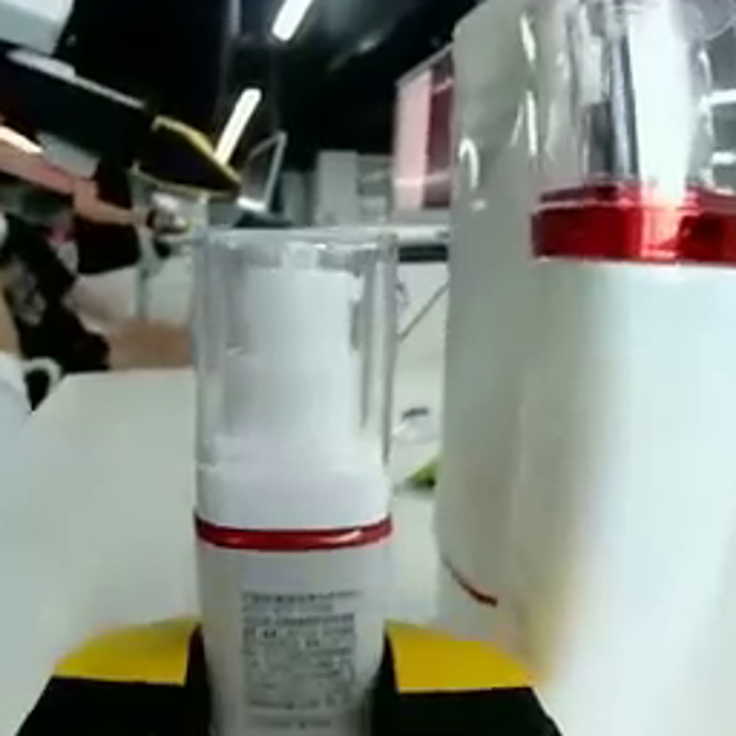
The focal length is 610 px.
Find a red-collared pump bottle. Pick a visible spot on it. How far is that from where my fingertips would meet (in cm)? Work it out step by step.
Where the fingertips would meet: pixel (347, 593), depth ≈ 12.8 cm
Red-collared pump bottle: pixel (297, 306), depth ≈ 7.9 cm
Forward = object depth - fingertip depth = 7.9 - 12.8 = -4.9 cm
Right of the fingertips ≈ -1.1 cm
Down from the fingertips ≈ -6.0 cm
Total distance = sqrt(forward^2 + right^2 + down^2) = sqrt((-4.9)^2 + (-1.1)^2 + (-6.0)^2) = 7.8 cm
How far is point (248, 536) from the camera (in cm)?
8.1
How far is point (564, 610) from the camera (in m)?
0.093
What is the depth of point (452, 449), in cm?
15.6
